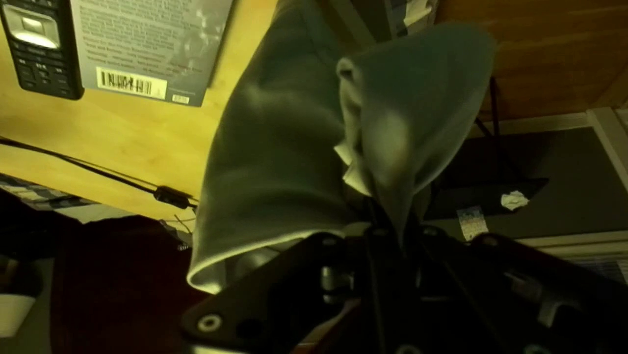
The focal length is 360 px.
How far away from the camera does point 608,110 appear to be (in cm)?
213.7

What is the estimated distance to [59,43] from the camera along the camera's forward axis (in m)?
0.431

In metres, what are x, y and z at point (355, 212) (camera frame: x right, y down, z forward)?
(0.018, 0.016, 0.167)

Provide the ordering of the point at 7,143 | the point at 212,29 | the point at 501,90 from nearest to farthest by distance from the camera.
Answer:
1. the point at 212,29
2. the point at 7,143
3. the point at 501,90

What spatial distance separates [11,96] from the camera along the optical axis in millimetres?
549

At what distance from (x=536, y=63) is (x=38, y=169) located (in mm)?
2044

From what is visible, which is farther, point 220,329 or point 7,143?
point 7,143

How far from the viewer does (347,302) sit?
12.8 cm

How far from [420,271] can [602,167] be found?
2436 millimetres

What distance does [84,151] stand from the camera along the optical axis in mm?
677

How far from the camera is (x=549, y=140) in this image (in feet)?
6.976

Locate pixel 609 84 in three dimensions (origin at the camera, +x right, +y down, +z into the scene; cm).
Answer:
(158.6, -50.9, 195.1)

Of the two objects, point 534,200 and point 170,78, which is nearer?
point 170,78

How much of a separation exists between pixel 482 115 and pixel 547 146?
428mm

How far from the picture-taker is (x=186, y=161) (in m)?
0.710

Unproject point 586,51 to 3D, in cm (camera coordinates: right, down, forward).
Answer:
(130.3, -61.4, 174.3)

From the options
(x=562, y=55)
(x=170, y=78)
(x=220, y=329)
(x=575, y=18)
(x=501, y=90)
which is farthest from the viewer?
(x=501, y=90)

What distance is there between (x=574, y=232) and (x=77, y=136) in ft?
7.103

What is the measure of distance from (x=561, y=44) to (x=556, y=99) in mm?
450

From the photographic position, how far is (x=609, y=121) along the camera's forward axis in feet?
6.906

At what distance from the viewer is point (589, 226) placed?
186.0 cm

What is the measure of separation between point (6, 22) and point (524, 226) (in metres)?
2.138

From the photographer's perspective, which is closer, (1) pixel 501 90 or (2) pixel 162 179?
(2) pixel 162 179
